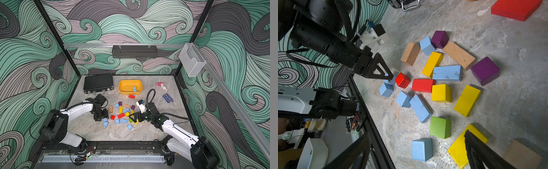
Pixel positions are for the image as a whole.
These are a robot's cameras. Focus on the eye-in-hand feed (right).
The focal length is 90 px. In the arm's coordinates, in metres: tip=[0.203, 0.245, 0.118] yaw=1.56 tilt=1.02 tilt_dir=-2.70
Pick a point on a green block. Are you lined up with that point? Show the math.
Green block: pixel (440, 127)
Going straight down, the gripper lands at: (446, 134)
Error right in the picture ≈ -0.008 m
Error up in the picture ≈ 0.010 m
Picture right, in the arm's axes = (cos(yaw), sin(yaw)) = (cos(1.56), sin(1.56)) = (0.011, 1.000)
Picture up, in the arm's axes = (-sin(yaw), cos(yaw)) = (-1.000, 0.011)
Move = error right · picture right + error up · picture up = -0.008 · (0.011, 1.000) + 0.010 · (-1.000, 0.011) = (-0.010, -0.008) m
New position = tip + move = (0.203, 0.245) + (-0.010, -0.008) = (0.193, 0.237) m
Distance to move = √((-0.010)² + (-0.008)²) = 0.013 m
Lined up (within 0.02 m)? 0.013 < 0.02, so yes
